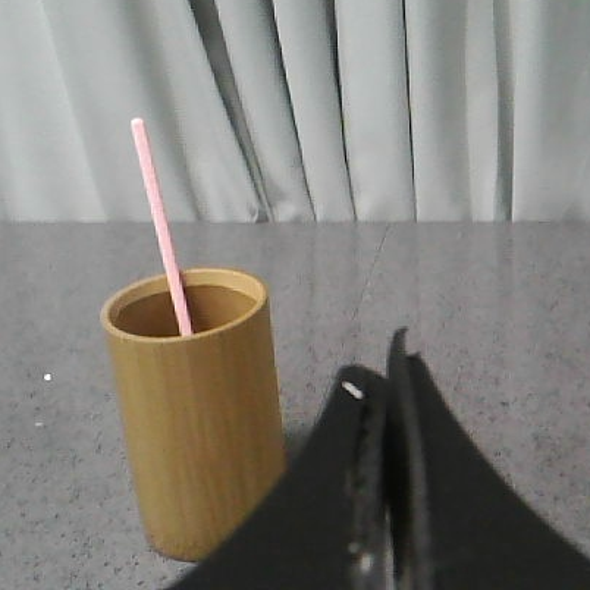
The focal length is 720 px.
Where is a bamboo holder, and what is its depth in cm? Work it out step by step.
Location: (194, 405)
Opposite edges: (123, 428), (278, 398)
Size in pixels = √((278 − 123)² + (428 − 398)²) = 158 px
True size ≈ 7.6 cm
Depth = focal length × true size ÷ size in pixels = 720 × 7.6 ÷ 158 = 34.6 cm
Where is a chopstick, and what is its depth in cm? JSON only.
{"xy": [162, 223], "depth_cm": 39.3}
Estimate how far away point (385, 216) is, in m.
0.840
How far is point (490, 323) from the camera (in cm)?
59.3
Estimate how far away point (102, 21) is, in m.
0.803
